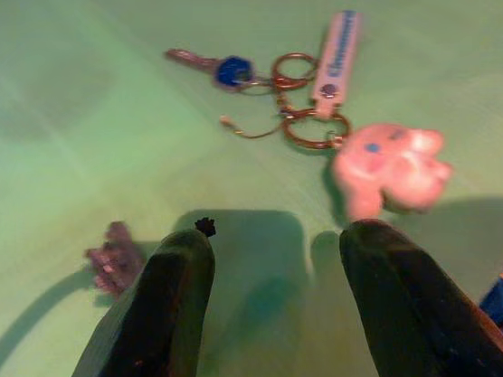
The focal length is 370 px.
Query: If you subtract the horizontal image position of the small white plush charm at <394, 166> from that of the blue-headed key at <221, 70>, measured from the left edge, is the result positive?
A. no B. yes
Result: A.
Query: Would the blue-headed key at <221, 70> have to move rightward in the image to sit directly above or below the white strap tag at <336, 54>?
A. yes B. no
Result: A.
